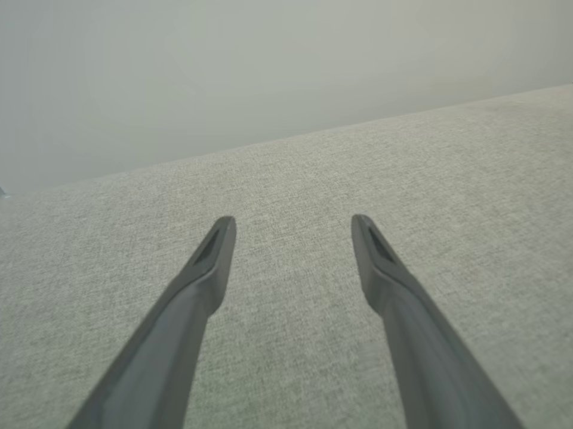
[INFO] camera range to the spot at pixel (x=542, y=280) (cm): 11.8
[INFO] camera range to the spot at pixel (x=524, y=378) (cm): 9.2
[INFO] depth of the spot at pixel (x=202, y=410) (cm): 9.4
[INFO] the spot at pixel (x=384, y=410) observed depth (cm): 9.0
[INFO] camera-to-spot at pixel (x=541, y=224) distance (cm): 14.1
